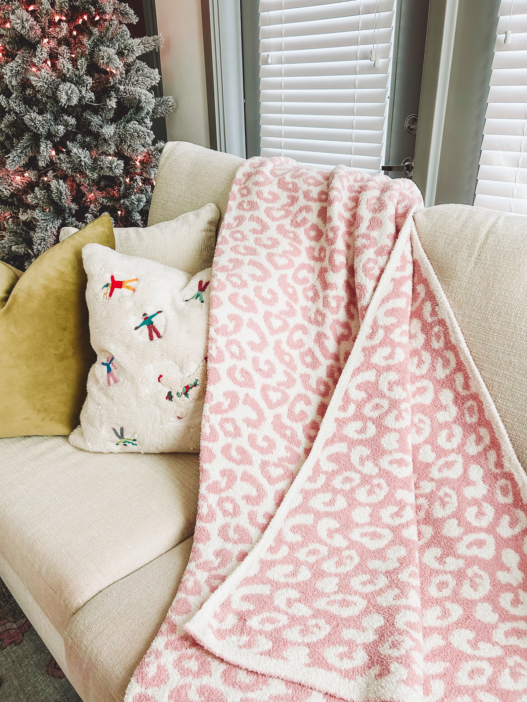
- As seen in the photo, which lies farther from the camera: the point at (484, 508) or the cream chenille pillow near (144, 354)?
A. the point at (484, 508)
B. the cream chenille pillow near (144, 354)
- B. the cream chenille pillow near (144, 354)
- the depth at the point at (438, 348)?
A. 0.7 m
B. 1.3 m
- B. 1.3 m
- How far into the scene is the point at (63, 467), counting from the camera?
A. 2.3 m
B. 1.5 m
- B. 1.5 m
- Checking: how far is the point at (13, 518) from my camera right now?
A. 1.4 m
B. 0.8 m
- A. 1.4 m
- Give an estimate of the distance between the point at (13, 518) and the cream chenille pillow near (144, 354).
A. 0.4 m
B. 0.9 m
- A. 0.4 m
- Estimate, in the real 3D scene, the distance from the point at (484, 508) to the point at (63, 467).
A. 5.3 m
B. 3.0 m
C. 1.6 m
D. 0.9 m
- D. 0.9 m
